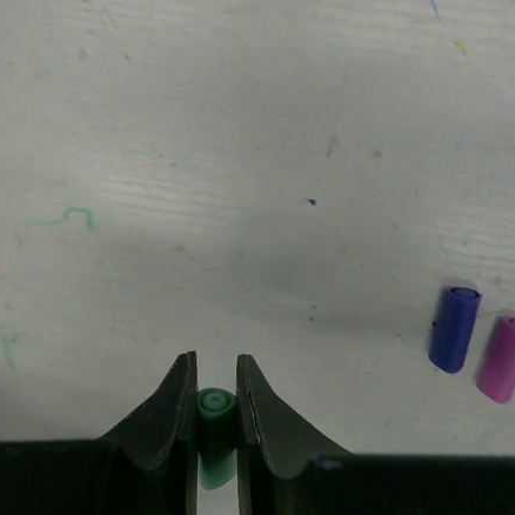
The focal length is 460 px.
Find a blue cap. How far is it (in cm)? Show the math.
Position in the image: (460, 302)
Edge pixels: (442, 369), (463, 288)
Size in pixels = √((463 - 442)² + (369 - 288)²) = 84 px
Actual size ≈ 3.1 cm
Depth = focal length × actual size / size in pixels = 460 × 3.1 / 84 = 17.0 cm
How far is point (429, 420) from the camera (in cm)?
19.2
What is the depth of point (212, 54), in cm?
15.7
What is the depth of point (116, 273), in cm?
20.3
